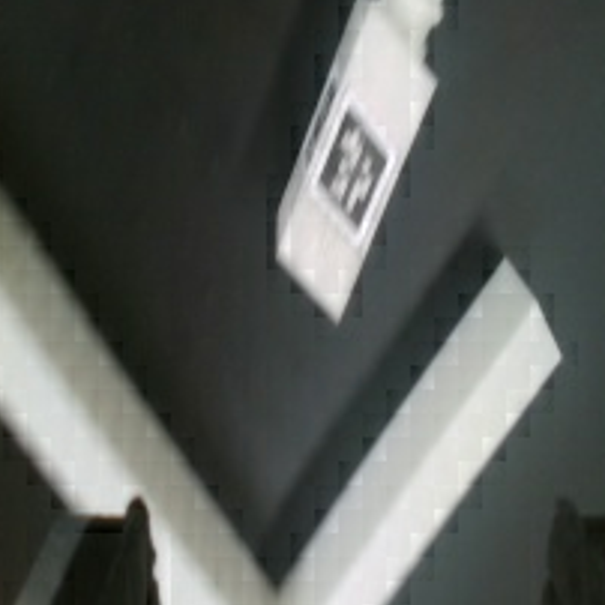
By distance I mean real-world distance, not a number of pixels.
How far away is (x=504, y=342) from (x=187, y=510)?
0.15 metres

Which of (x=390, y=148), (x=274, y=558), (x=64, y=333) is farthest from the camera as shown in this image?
(x=274, y=558)

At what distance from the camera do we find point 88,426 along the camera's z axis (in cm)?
19.3

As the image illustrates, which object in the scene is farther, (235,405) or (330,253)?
(235,405)

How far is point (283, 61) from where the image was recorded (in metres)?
0.19

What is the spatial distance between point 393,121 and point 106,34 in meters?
0.11

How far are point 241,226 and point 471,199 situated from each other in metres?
0.10

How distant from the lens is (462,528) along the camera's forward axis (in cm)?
24.4

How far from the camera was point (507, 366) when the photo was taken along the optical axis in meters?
0.20

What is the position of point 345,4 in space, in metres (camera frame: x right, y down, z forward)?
(0.017, -0.067, 0.188)

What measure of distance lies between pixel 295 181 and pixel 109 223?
3.08 inches

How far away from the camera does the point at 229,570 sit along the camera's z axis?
224 millimetres

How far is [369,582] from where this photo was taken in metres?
0.21

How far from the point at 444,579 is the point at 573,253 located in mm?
113

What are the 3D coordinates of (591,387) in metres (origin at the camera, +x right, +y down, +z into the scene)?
(0.144, 0.024, 0.232)

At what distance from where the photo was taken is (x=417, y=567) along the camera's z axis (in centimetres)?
24.7

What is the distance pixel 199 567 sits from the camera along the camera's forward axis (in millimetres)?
210

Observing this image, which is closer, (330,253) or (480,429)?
(330,253)

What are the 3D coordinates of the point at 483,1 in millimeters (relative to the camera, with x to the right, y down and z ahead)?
(74, -69, 190)

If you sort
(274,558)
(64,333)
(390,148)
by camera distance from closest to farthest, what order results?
(390,148) → (64,333) → (274,558)

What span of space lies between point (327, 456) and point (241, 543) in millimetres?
50

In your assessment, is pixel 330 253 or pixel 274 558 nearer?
pixel 330 253

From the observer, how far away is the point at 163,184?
19.9 centimetres
